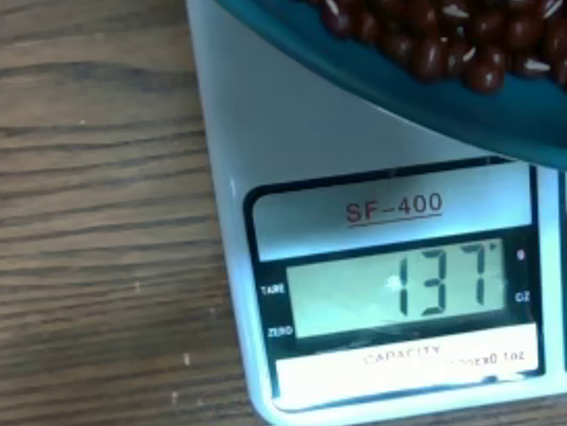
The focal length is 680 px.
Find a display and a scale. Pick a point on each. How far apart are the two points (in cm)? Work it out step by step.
Display: at (395, 287), depth ~ 16.2 cm
Scale: at (460, 277), depth ~ 16.3 cm
Offset in the image plane ~ 1.6 cm
Depth offset = 16.3 - 16.2 = 0.1 cm
Distance = sqrt(offset in the image plane**2 + depth offset**2) = sqrt(1.6**2 + 0.1**2) = 1.6 cm
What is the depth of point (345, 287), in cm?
16.1
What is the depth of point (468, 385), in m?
0.170
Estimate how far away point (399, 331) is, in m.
0.165
